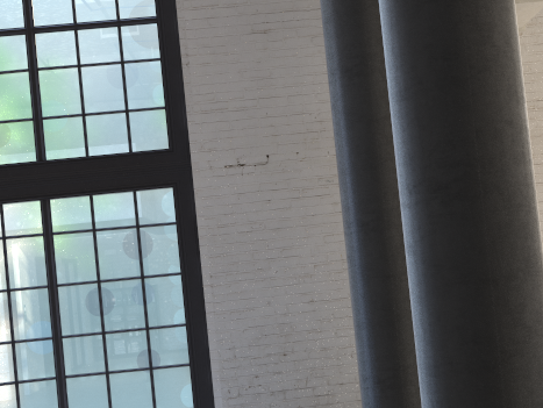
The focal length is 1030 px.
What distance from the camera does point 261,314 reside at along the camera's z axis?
820 centimetres

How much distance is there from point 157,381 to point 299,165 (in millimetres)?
2120

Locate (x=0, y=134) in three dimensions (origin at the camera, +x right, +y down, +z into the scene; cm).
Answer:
(-222, -57, 861)

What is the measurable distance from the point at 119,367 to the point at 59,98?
2.27 m

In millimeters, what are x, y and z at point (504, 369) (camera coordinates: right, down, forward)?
(844, 600, 3698)

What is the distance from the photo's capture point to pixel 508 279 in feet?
12.2

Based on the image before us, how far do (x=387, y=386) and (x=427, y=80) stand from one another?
3.41 m

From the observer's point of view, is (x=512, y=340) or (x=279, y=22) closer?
(x=512, y=340)

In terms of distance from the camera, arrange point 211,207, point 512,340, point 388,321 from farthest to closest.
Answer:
point 211,207 → point 388,321 → point 512,340

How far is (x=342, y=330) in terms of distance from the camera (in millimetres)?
8199

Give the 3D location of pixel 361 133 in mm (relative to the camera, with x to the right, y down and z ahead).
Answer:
(601, -475, 6884)

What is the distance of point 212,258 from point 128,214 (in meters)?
0.86

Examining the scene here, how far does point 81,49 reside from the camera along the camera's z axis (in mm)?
8665

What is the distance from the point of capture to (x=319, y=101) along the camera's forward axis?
8.32 metres

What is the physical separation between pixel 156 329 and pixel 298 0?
2.92 metres

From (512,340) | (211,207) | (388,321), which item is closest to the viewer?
(512,340)

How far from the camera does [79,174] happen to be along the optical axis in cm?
853

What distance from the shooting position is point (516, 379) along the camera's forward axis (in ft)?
12.1

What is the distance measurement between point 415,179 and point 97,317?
516 centimetres

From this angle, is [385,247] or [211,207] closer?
[385,247]

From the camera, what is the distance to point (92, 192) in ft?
28.0

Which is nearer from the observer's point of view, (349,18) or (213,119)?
(349,18)

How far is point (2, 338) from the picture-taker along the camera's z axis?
27.9 ft
